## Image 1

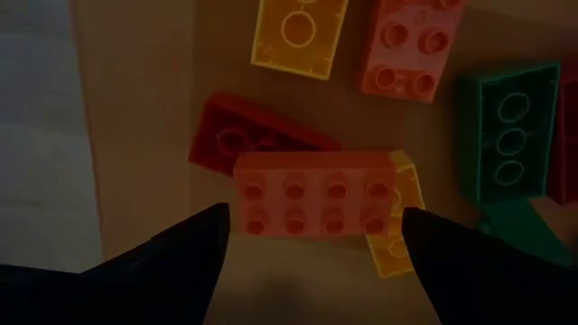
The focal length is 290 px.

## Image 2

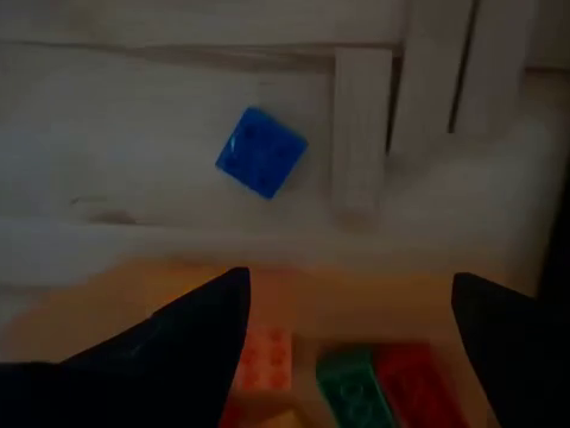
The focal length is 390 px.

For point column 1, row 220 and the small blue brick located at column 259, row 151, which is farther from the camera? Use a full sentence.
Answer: As for point column 1, row 220 and the small blue brick located at column 259, row 151, the farther away is point column 1, row 220.
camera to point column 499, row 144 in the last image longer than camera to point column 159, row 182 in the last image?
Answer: no
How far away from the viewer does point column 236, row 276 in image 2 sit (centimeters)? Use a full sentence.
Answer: The range from the camera to point column 236, row 276 in image 2 is 10.0 cm.
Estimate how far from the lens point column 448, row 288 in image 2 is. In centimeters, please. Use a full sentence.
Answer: Point column 448, row 288 in image 2 lies at roughly 21.0 cm from the camera.
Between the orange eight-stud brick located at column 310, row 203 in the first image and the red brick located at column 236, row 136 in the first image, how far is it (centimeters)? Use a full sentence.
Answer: The orange eight-stud brick located at column 310, row 203 in the first image lies at a distance from the red brick located at column 236, row 136 in the first image of about 4.4 cm.
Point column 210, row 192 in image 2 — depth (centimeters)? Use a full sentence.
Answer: The photo places point column 210, row 192 in image 2 at a depth of 21.1 cm.
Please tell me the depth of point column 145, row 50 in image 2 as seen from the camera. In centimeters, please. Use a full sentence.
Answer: Seen from the camera, point column 145, row 50 in image 2 lies at a depth of 19.2 cm.
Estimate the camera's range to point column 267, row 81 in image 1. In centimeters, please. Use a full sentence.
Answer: Point column 267, row 81 in image 1 lies at roughly 14.2 cm from the camera.
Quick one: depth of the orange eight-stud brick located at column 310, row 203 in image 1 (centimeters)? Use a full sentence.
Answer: Relative to the camera, the orange eight-stud brick located at column 310, row 203 in image 1 sits at a depth of 11.8 cm.
